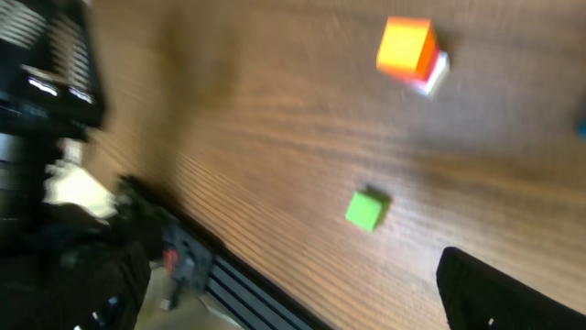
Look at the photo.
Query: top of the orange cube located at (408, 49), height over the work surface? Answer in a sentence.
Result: Measured up from the work surface, the highest point of the orange cube located at (408, 49) is at 0.059 m.
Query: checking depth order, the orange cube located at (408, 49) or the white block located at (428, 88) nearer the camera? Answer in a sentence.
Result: Between the orange cube located at (408, 49) and the white block located at (428, 88), the one that comes first in depth is the orange cube.
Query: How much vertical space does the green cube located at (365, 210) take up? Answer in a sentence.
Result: As it sits, the green cube located at (365, 210) is 0.019 m tall.
